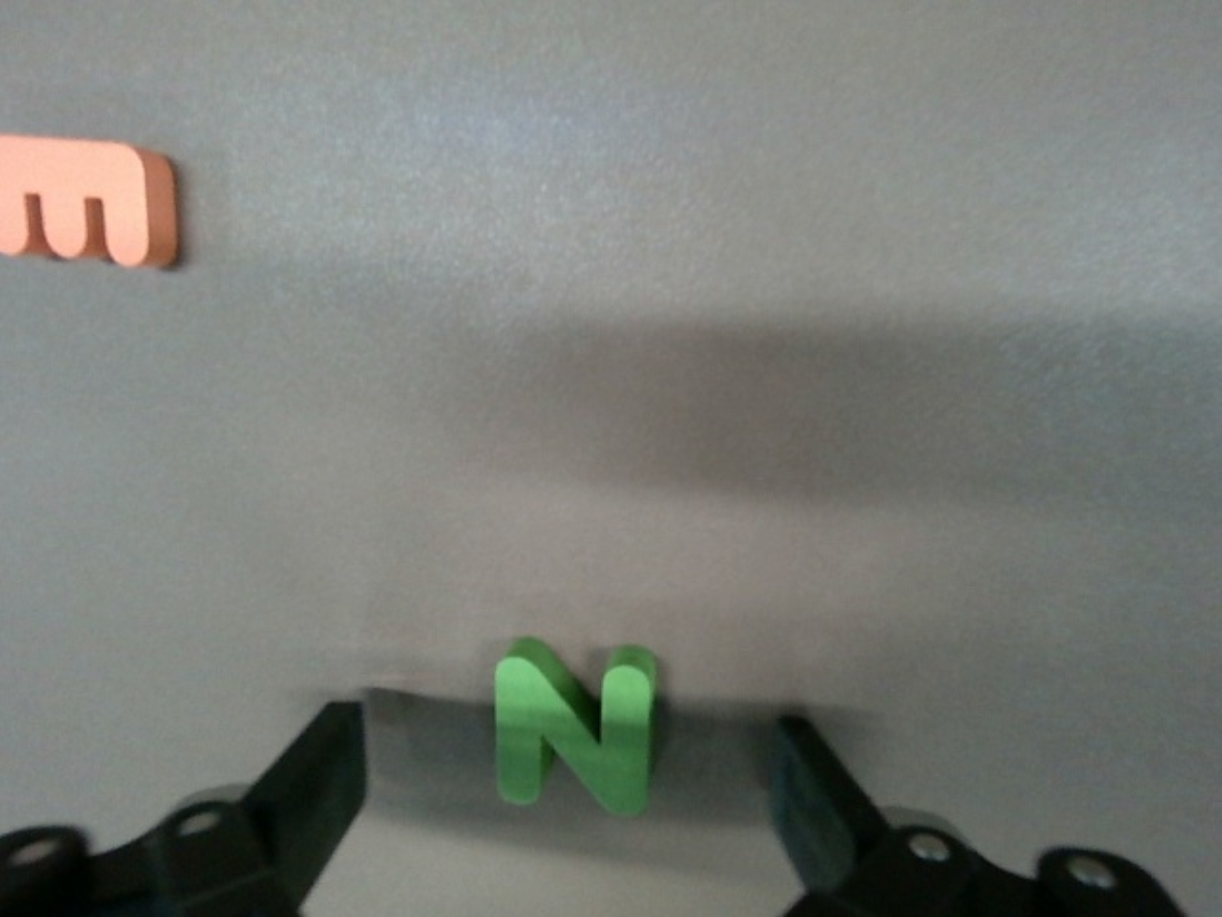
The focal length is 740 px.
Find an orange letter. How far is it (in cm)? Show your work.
Location: (86, 203)
Edges: (85, 256), (93, 140)
Size in pixels = √((93 - 85)² + (256 - 140)²) = 116 px
Actual size ≈ 2.0 cm
Distance = focal length × actual size / size in pixels = 740 × 2.0 / 116 = 12.8 cm
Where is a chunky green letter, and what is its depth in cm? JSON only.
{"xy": [575, 726], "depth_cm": 13.9}
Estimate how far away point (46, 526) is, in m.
0.15
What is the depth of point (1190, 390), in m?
0.12
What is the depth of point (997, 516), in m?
0.13
